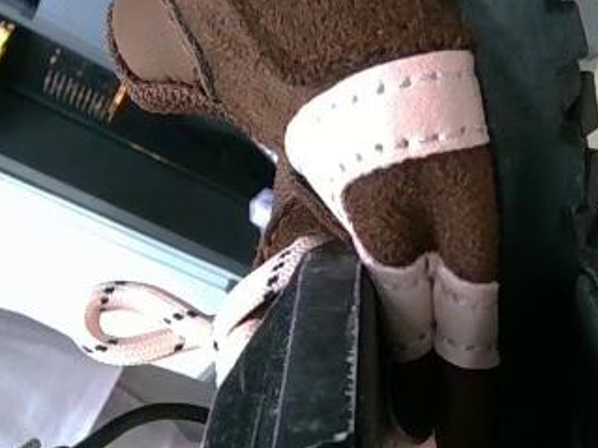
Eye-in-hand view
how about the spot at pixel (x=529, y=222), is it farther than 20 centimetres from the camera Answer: Nope.
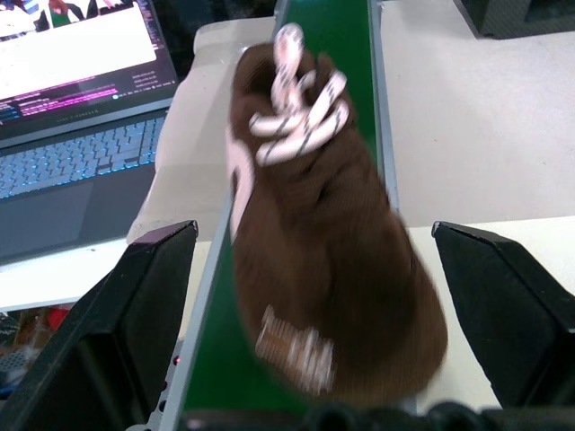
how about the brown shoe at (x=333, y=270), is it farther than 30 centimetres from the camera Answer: Nope.
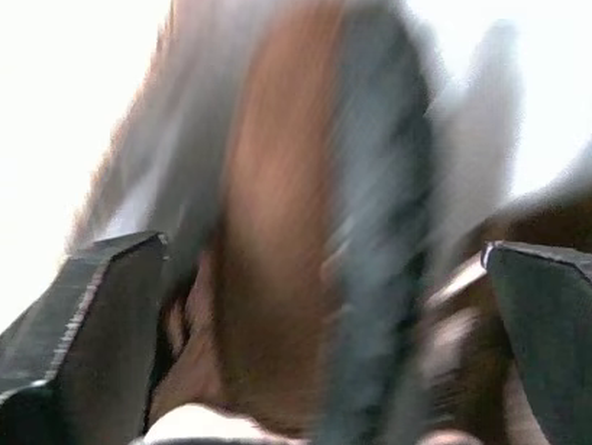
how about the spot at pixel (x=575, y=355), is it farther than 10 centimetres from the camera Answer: Nope.
